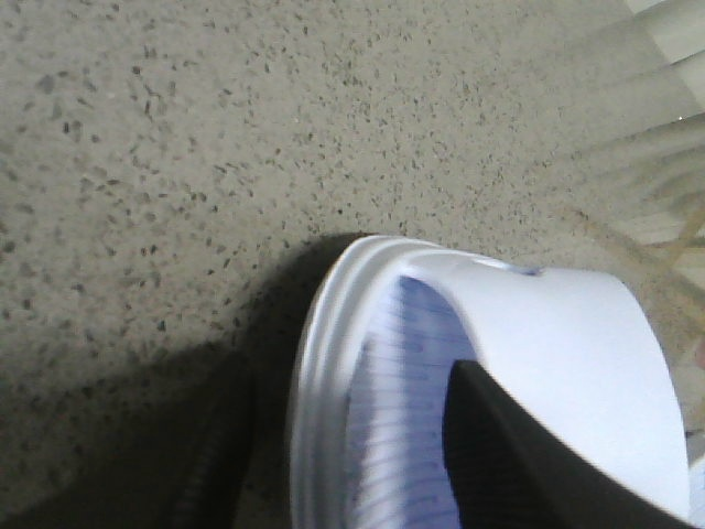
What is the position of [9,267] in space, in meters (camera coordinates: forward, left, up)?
(0.100, 0.063, -0.004)

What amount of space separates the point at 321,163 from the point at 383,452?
84 mm

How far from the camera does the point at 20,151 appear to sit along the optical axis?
105 millimetres

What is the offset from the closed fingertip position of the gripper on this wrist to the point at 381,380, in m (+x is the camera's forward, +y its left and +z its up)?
(0.017, -0.007, -0.001)

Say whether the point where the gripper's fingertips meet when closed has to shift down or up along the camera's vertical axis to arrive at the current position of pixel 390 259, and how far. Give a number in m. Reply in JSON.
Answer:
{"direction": "up", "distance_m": 0.029}

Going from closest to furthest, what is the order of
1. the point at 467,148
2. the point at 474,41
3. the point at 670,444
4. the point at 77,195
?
the point at 77,195 → the point at 670,444 → the point at 467,148 → the point at 474,41

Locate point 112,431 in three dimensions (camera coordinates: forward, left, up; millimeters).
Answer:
(107, 47, -37)

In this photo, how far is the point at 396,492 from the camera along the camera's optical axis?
0.411 ft

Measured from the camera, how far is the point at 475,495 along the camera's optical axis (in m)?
0.081

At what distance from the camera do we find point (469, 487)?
0.277 ft

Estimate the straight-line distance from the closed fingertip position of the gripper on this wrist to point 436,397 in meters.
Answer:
0.021

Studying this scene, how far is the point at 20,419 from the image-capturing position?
0.316 ft

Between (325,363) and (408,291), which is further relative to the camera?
(408,291)

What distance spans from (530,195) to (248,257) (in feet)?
0.591

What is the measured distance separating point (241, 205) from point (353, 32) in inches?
3.36

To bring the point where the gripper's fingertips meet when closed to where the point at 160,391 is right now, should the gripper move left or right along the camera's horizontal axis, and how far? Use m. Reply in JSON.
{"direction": "left", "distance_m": 0.040}

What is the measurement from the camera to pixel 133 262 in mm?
117

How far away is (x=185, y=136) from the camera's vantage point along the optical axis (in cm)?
13.2

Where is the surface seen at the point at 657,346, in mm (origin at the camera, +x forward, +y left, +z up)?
(176, -98, -33)

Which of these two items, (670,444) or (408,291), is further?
(670,444)

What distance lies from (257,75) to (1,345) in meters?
0.093

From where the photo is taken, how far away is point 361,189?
7.00 inches

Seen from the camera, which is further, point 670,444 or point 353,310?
point 670,444

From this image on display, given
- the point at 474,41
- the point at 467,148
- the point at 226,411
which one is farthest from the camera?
the point at 474,41

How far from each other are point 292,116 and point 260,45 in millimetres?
21

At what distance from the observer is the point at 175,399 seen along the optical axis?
0.387 ft

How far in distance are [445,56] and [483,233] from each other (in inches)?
3.06
